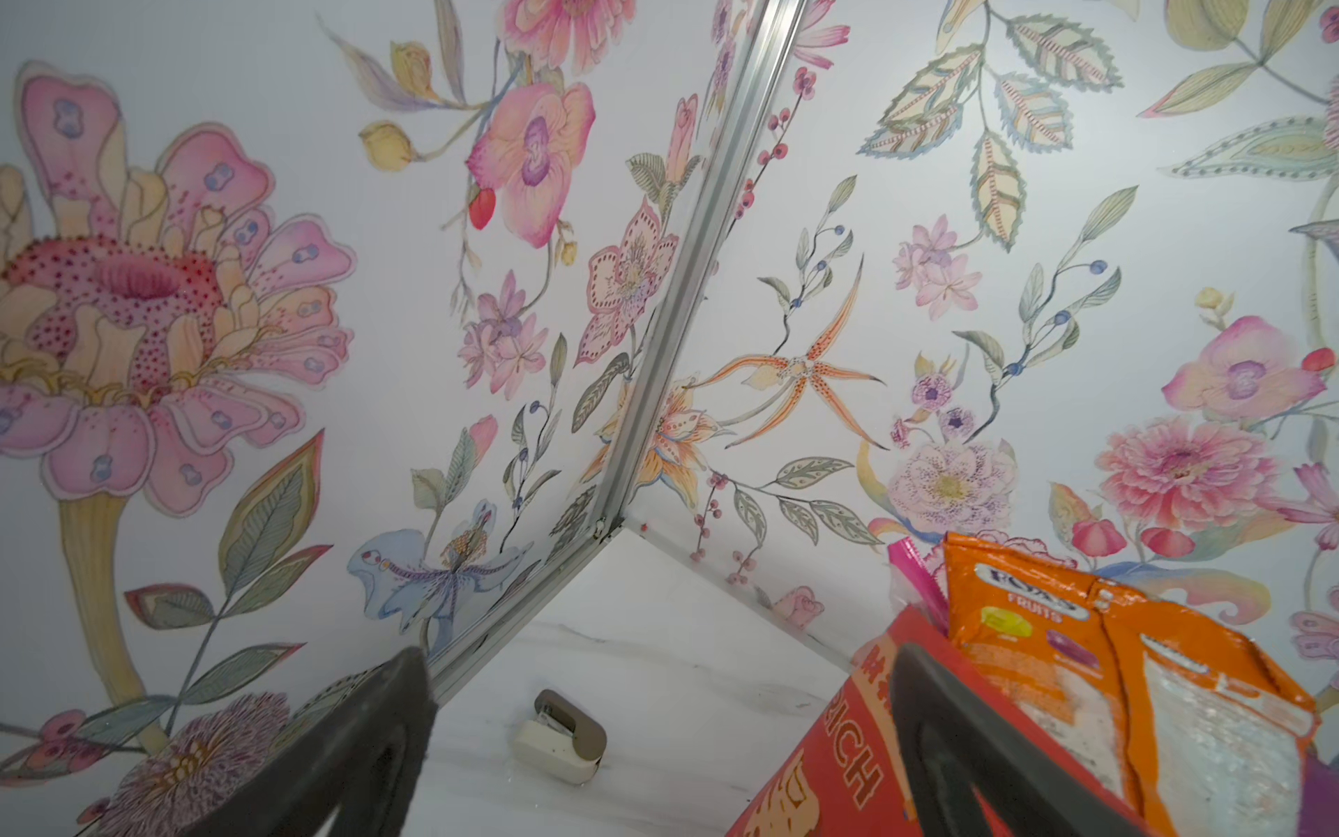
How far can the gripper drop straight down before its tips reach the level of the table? Approx. 29.9 centimeters.
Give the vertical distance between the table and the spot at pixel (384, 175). Approx. 34.3 centimeters.
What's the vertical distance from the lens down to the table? Approx. 37.7 centimeters.
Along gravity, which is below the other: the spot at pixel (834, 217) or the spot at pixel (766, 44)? The spot at pixel (834, 217).
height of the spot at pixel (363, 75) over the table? Approx. 37.7 centimeters.
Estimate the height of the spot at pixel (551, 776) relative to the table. Approx. 0.0 centimeters.
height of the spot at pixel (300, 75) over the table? Approx. 36.9 centimeters.
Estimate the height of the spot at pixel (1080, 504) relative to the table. Approx. 26.7 centimeters.
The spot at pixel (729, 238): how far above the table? Approx. 36.5 centimeters.
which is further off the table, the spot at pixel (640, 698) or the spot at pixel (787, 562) The spot at pixel (787, 562).
